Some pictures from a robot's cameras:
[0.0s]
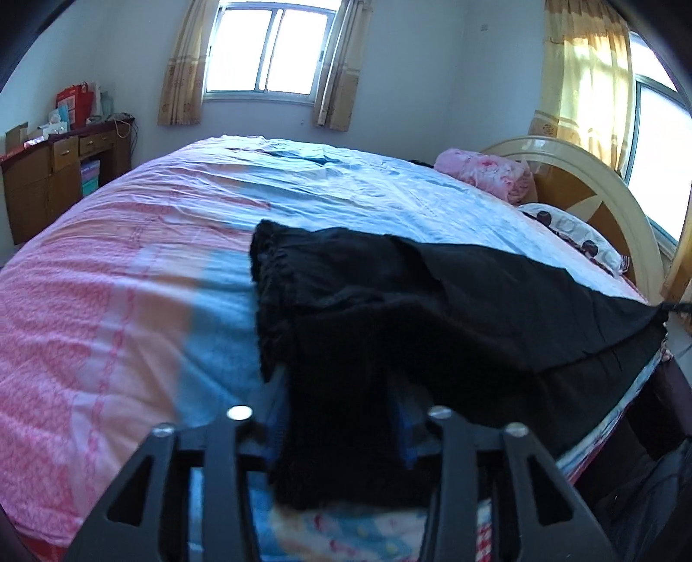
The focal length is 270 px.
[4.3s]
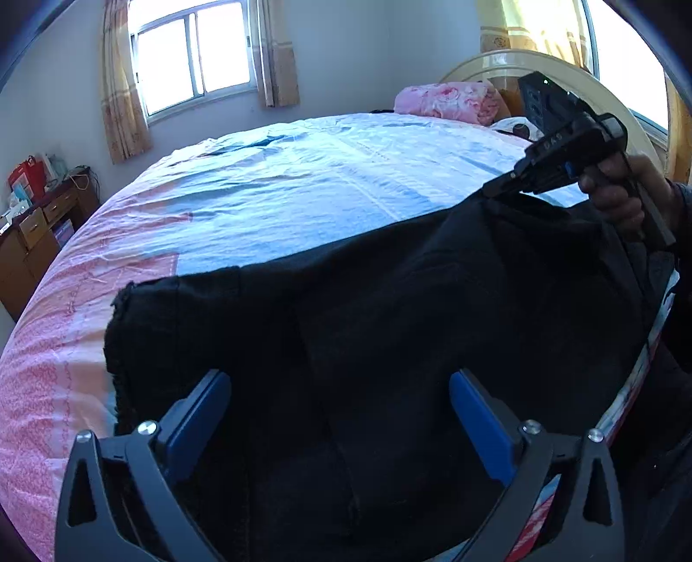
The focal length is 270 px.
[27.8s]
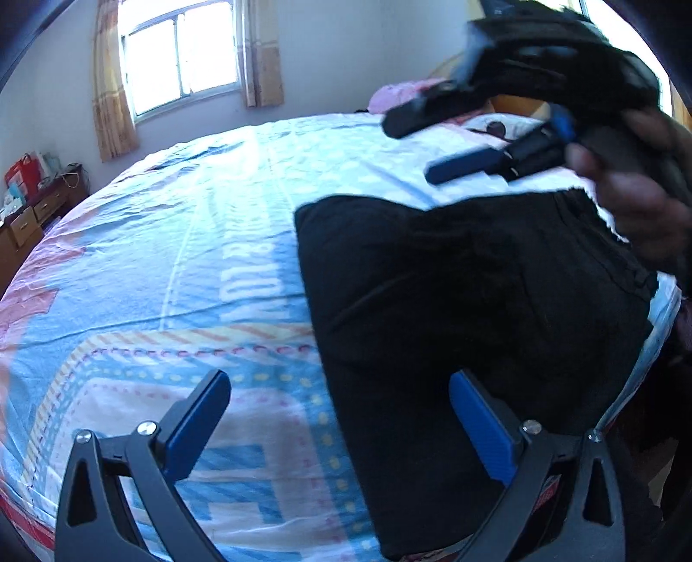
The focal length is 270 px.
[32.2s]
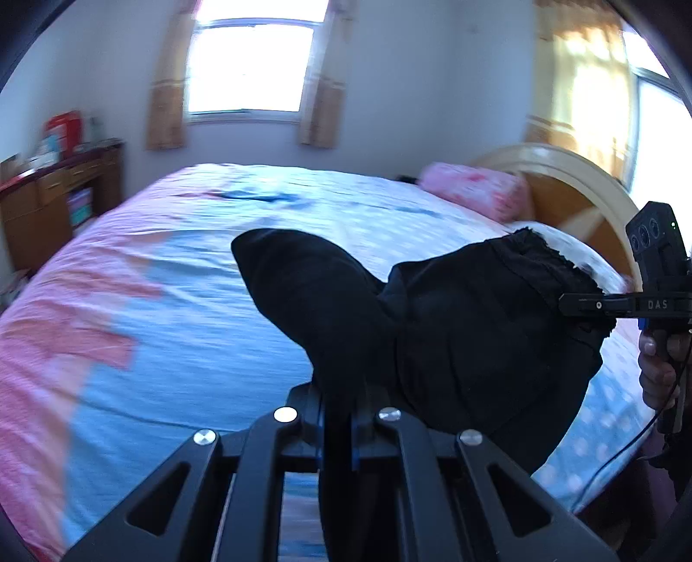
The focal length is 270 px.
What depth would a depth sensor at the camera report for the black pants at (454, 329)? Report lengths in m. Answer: 0.161
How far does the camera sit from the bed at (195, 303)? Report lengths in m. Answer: 0.308
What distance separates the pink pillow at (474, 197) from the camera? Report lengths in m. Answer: 1.130
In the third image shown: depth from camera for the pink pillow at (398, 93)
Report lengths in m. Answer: 1.039
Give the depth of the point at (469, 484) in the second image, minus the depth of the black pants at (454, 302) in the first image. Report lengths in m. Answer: -0.079
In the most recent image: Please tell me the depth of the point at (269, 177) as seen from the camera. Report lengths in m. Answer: 0.987
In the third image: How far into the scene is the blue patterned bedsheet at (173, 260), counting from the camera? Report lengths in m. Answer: 0.219
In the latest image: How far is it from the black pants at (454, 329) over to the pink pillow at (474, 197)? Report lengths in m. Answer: 1.250
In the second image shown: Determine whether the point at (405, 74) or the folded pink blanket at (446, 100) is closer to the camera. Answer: folded pink blanket at (446, 100)
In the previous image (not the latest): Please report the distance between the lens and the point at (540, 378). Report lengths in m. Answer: 0.110
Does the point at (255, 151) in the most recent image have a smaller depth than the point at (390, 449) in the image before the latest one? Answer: no
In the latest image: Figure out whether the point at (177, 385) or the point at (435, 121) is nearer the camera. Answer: point at (177, 385)
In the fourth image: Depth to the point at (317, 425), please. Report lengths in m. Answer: 0.081
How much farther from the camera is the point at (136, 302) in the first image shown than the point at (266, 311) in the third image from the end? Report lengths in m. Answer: 0.030
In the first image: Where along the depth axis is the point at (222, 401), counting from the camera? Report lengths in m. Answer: 0.125
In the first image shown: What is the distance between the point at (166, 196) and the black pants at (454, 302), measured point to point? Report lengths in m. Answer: 0.334
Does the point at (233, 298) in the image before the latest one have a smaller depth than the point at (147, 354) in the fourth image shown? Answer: yes
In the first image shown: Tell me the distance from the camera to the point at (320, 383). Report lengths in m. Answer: 0.094
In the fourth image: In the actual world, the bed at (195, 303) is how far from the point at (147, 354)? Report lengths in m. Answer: 0.101
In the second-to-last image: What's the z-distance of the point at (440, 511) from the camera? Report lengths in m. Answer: 0.084
